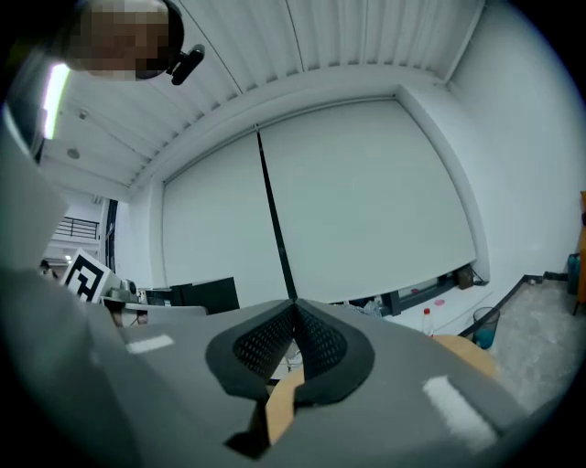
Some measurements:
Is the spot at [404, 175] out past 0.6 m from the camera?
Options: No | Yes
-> Yes
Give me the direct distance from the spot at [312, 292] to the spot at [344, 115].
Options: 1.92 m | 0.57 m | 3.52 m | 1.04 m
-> 1.92 m
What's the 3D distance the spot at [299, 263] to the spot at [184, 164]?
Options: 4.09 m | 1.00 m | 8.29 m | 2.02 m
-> 2.02 m
